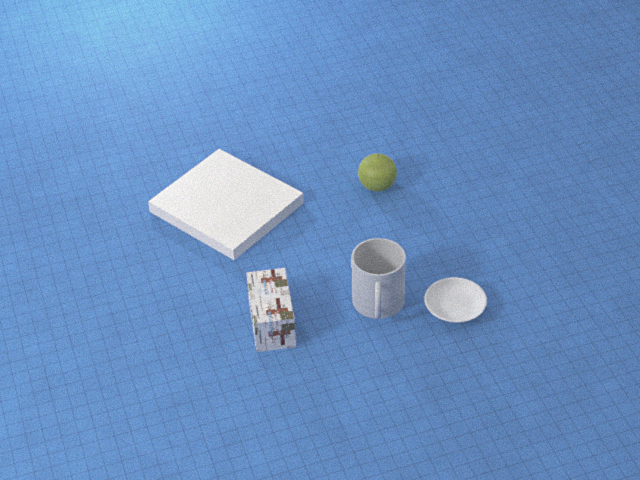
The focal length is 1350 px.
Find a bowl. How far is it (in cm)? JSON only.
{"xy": [455, 300], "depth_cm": 231.0}
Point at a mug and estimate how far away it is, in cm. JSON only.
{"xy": [378, 288], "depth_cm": 221.6}
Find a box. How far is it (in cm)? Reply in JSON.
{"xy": [226, 203], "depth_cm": 247.6}
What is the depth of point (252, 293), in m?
2.242
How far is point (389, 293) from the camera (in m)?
2.253
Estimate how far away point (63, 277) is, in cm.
238.4
